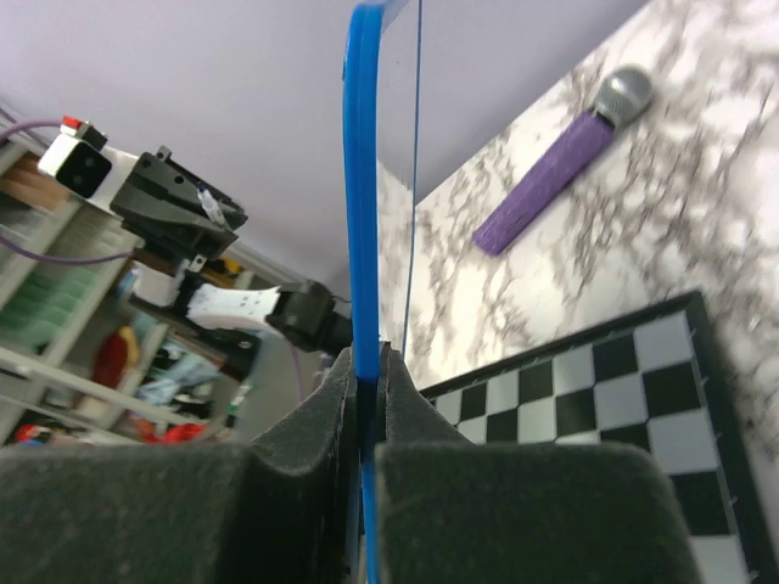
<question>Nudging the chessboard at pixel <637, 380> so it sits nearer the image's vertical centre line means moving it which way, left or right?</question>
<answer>left</answer>
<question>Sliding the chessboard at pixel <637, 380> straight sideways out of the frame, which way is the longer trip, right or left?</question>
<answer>left</answer>
